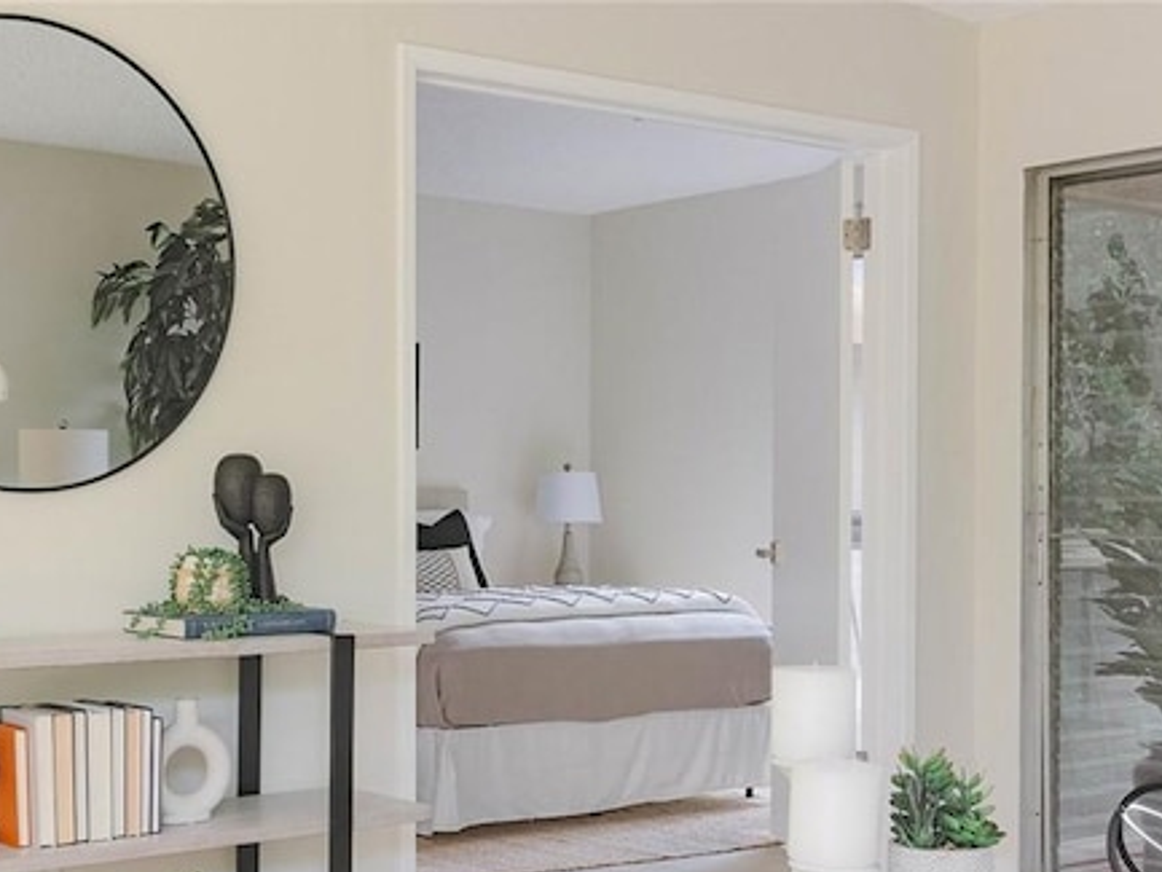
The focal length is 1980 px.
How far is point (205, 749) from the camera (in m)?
3.830
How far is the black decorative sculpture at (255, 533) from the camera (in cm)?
388.5
